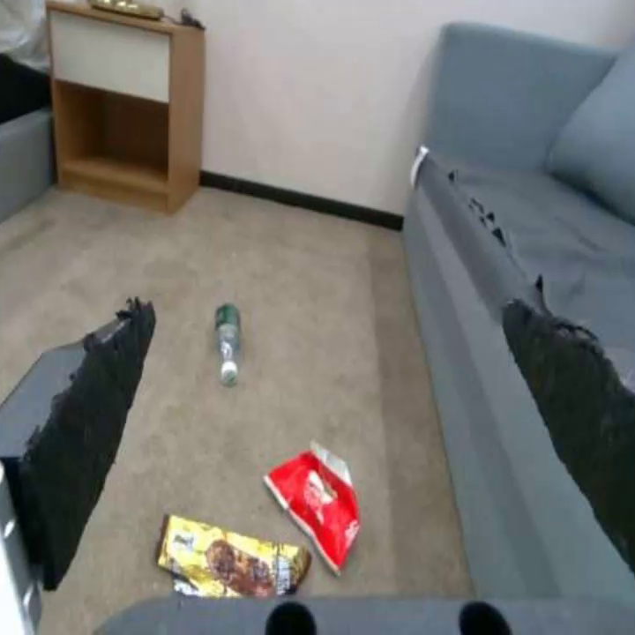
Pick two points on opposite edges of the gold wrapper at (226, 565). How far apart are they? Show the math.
Actual size ≈ 18.9 cm
Edges: (158, 549), (299, 584)
Size in pixels = √((299 - 158)² + (584 - 549)²) = 145 px
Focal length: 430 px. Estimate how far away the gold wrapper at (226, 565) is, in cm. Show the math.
Distance = focal length · actual size / size in pixels = 430 · 18.9 / 145 = 56.0 cm
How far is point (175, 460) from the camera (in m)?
0.70
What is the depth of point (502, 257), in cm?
65.7
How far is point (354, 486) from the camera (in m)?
0.72
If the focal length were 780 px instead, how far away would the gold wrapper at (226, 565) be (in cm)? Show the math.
Distance = focal length · actual size / size in pixels = 780 · 18.9 / 145 = 101.7 cm
